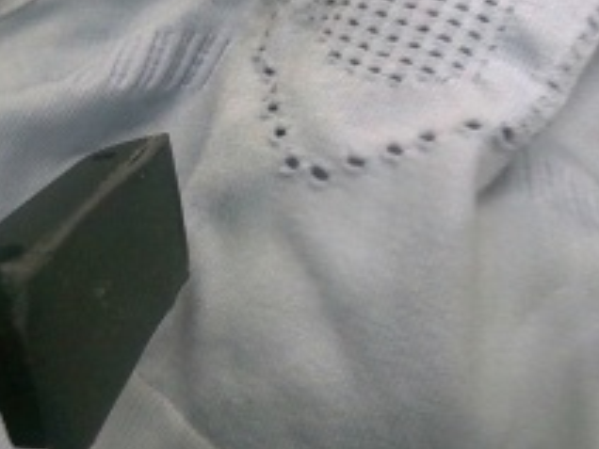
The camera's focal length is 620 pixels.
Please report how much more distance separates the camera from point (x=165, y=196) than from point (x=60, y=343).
by 0.9 in
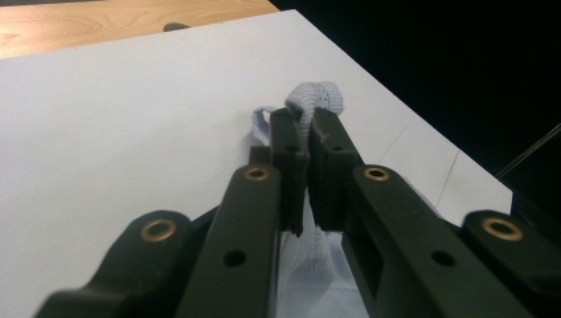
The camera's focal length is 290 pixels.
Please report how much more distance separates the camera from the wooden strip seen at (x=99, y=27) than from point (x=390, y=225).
by 11.2 in
